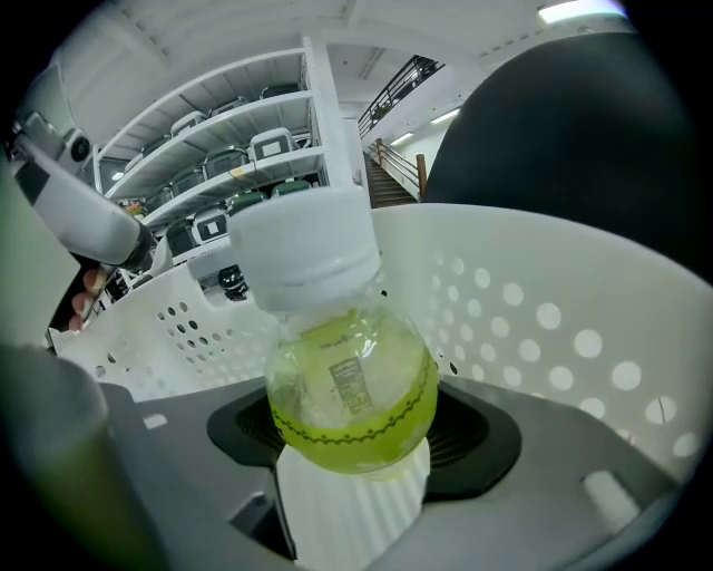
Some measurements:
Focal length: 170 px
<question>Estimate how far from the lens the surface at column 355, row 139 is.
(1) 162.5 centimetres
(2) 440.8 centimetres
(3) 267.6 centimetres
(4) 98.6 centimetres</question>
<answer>(3)</answer>
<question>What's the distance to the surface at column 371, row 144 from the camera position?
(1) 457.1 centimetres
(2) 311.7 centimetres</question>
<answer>(1)</answer>
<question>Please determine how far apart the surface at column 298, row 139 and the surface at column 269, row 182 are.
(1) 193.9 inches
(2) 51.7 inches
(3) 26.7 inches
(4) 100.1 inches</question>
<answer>(3)</answer>
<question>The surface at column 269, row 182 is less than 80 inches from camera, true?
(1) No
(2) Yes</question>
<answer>(2)</answer>
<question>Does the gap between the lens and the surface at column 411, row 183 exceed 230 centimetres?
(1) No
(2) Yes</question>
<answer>(2)</answer>
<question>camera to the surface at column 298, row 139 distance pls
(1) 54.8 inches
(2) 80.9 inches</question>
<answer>(1)</answer>
